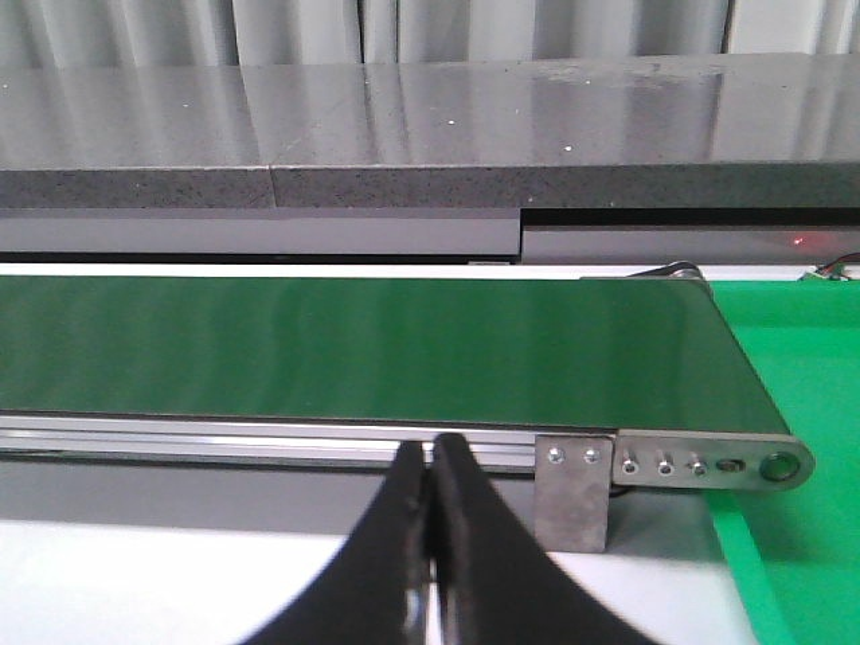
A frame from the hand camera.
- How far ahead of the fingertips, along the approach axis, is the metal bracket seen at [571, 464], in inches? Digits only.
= 6.2
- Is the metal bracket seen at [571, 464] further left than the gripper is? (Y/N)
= N
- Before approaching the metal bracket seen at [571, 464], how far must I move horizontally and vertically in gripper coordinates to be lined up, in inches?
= right by 2.4 / down by 3.9
